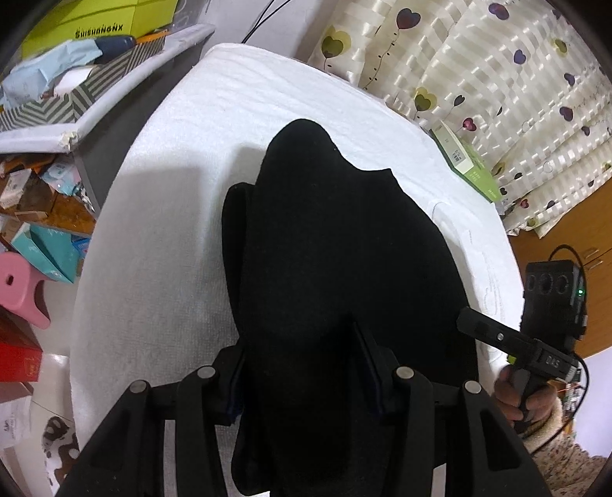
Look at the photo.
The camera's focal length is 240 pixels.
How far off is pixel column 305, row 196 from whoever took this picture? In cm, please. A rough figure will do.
roughly 10 centimeters
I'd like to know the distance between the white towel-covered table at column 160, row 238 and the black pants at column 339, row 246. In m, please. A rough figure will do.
roughly 0.10 meters
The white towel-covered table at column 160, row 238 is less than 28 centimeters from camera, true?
yes
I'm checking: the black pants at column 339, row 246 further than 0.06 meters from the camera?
yes
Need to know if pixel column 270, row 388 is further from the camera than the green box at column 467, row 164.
no
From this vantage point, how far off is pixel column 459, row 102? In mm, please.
roughly 475 millimeters
